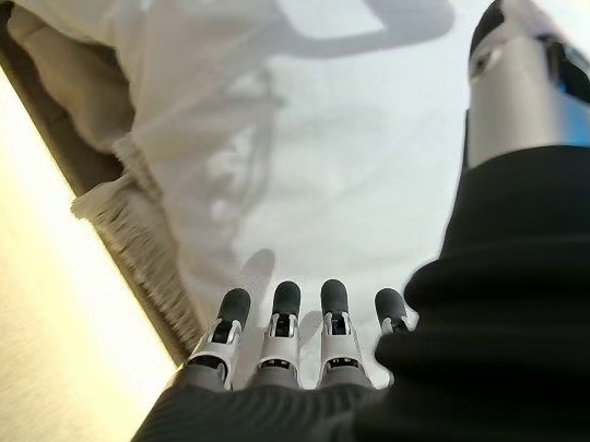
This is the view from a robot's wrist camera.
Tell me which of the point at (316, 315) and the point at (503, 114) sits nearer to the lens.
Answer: the point at (503, 114)
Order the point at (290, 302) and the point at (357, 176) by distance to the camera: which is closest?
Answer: the point at (290, 302)
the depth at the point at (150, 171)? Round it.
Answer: about 29 centimeters
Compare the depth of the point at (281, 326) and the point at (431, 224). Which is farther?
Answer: the point at (431, 224)
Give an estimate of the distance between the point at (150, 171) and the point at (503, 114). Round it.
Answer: about 28 centimeters
